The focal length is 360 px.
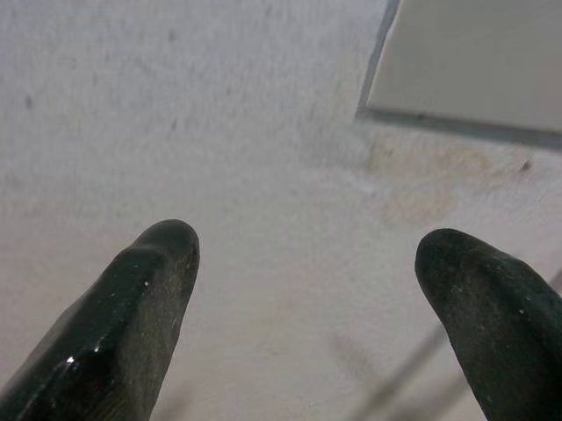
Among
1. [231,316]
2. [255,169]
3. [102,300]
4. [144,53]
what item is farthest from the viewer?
[231,316]

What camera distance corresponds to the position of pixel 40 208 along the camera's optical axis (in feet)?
0.410

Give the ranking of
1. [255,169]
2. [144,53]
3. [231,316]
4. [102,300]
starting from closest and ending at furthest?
[102,300] < [144,53] < [255,169] < [231,316]

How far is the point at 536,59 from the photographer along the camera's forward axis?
0.127m

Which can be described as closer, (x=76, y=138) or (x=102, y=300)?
(x=102, y=300)

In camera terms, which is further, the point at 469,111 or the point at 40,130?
the point at 469,111

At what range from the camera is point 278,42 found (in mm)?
110

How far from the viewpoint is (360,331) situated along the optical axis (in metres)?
0.207

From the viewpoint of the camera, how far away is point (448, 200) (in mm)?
163

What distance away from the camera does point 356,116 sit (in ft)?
0.424

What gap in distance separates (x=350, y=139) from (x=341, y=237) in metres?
0.048

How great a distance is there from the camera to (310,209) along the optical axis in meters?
0.150

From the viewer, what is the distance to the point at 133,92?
0.360ft

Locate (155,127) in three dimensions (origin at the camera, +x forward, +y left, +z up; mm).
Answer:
(117, 44, 27)

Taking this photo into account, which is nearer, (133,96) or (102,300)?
(102,300)

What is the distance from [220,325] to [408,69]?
0.469ft

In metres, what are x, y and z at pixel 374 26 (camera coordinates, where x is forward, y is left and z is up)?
(0.112, -0.027, 0.058)

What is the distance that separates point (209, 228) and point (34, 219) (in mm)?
62

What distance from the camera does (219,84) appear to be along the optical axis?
0.114 meters

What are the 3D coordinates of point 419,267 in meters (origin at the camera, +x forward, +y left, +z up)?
(0.101, -0.037, -0.017)

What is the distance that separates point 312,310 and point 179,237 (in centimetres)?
11.5

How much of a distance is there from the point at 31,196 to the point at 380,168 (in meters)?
0.129

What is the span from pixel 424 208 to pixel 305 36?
3.70 inches
